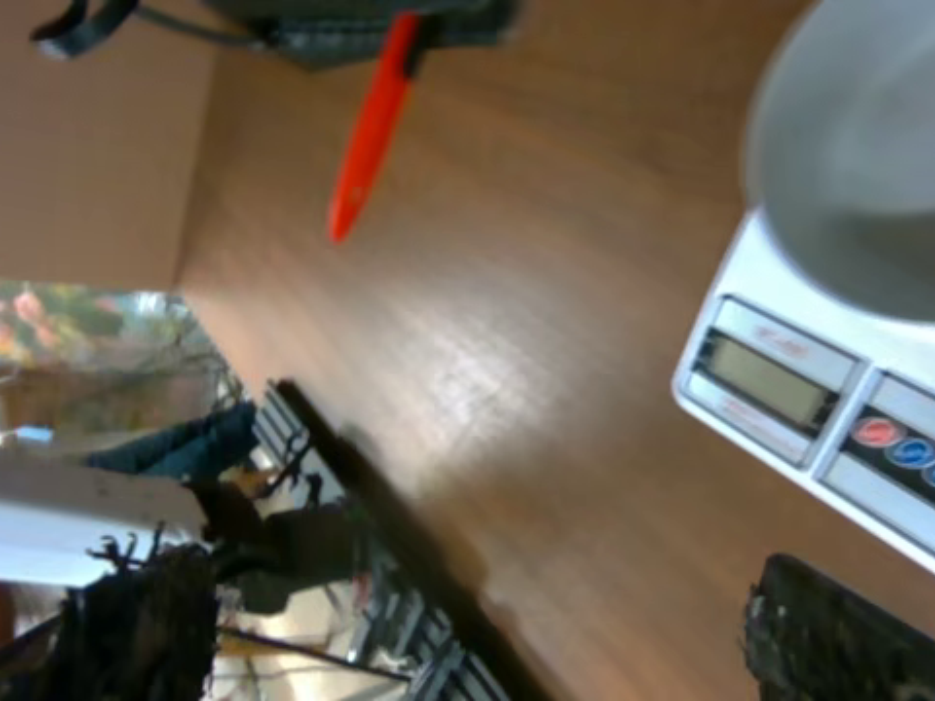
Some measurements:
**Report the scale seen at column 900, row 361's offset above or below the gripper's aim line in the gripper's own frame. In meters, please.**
down: 0.034 m

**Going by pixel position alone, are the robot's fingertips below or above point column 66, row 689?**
above

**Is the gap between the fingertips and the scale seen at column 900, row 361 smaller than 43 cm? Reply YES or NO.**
YES

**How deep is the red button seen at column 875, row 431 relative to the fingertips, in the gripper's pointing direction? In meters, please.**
0.144 m

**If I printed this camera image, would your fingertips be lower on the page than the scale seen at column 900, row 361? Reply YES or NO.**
YES

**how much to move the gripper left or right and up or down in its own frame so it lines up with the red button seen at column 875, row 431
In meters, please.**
right: 0.153 m, then down: 0.063 m

